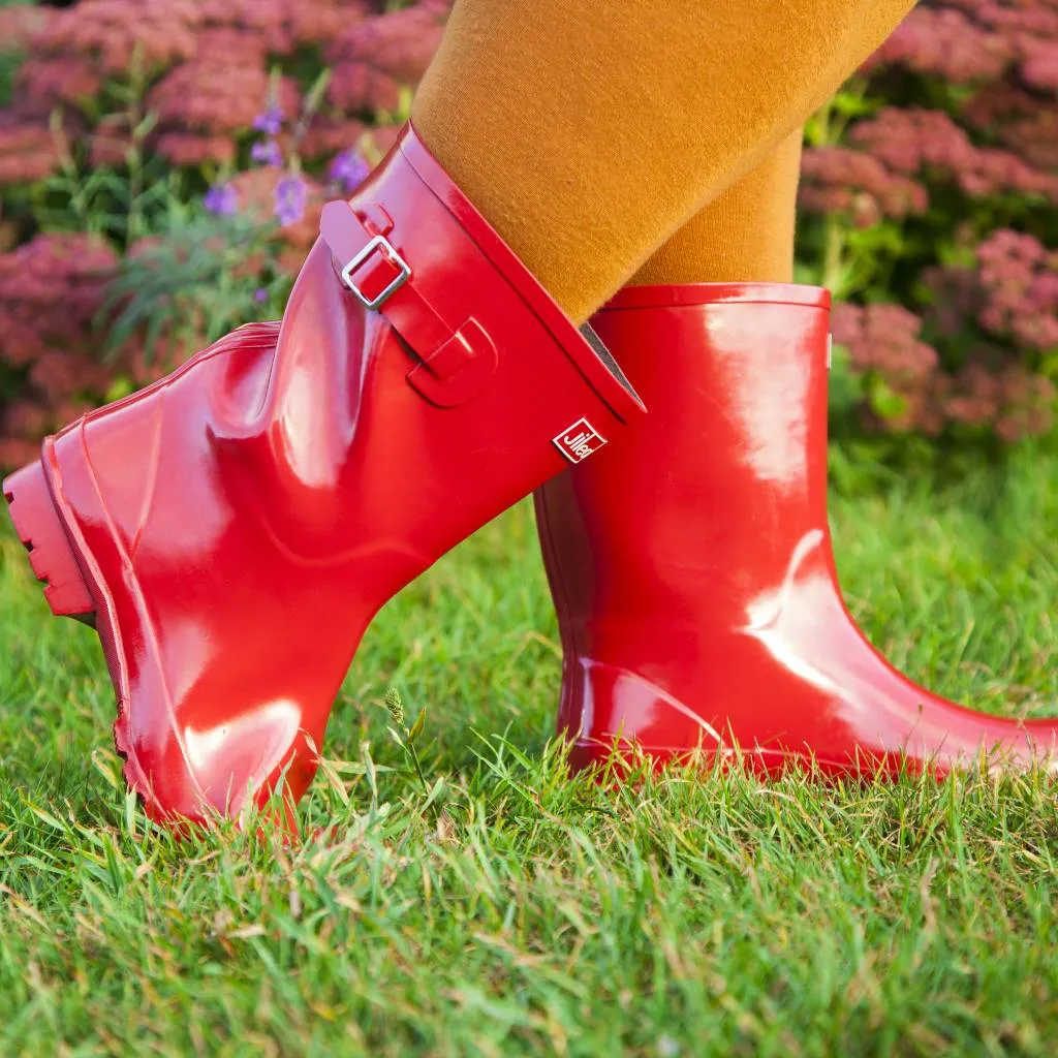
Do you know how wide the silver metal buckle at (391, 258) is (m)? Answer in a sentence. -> My estimate is 0.029 meters.
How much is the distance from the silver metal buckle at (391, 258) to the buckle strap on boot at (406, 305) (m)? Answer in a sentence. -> I get 0.025 meters.
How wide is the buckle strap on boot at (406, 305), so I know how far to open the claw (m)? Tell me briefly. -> Around 0.022 meters across.
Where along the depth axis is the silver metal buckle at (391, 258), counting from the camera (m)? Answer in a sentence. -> It's about 0.995 meters away.
